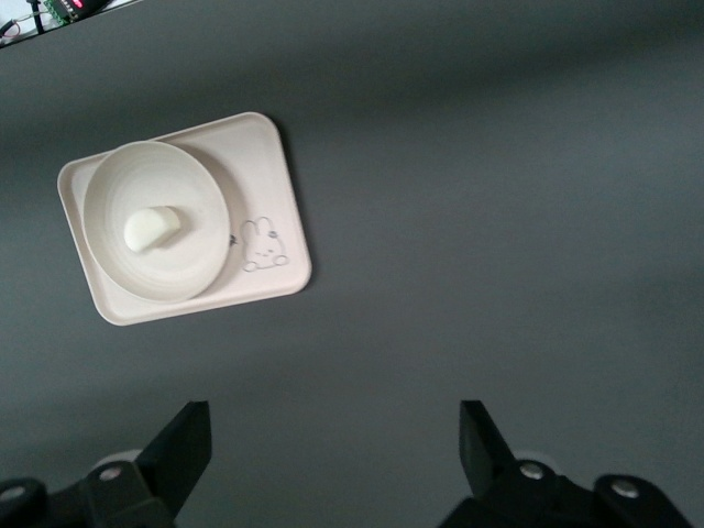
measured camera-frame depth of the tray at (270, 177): 50.2 centimetres
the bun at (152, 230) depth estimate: 49.2 centimetres
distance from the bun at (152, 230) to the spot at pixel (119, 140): 13.4 centimetres
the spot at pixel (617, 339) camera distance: 48.7 centimetres
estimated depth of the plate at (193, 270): 53.9 centimetres
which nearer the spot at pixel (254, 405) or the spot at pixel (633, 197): the spot at pixel (633, 197)
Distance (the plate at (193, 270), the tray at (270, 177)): 15.6 centimetres
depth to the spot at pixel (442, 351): 51.8 centimetres
